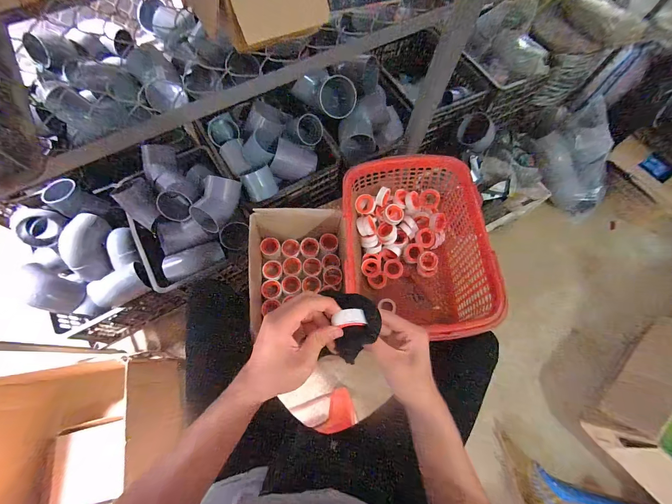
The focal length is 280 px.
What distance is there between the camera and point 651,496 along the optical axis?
89.1 centimetres

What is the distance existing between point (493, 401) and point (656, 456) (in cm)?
44.2

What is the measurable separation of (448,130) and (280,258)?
0.831m

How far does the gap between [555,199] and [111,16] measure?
1.942m

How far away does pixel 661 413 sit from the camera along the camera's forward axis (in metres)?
0.849

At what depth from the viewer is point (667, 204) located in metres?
1.142

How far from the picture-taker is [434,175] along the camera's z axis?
78.2cm

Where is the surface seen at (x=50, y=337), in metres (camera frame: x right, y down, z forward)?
(-1.333, 0.401, 1.323)

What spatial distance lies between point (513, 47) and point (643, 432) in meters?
1.460

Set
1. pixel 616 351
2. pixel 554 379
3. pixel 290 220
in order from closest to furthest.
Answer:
1. pixel 290 220
2. pixel 616 351
3. pixel 554 379

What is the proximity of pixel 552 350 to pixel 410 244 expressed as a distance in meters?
0.801

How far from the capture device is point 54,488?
0.874 m

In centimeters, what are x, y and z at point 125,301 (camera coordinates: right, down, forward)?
(-61.8, 14.5, 83.4)

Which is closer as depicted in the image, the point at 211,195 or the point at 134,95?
the point at 211,195

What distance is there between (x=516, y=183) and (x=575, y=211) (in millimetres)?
415

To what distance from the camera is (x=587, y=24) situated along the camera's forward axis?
1063 mm

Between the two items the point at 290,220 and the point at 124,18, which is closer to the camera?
the point at 290,220

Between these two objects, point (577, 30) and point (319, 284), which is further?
point (577, 30)

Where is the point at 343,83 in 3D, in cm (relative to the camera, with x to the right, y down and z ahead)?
(2.3, -54.5, 91.5)

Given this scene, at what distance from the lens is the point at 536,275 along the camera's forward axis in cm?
124.3

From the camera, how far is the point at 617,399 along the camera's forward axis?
94.6 cm

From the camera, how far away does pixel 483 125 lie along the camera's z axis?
3.616ft

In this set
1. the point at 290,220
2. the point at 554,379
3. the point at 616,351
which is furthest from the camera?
the point at 554,379
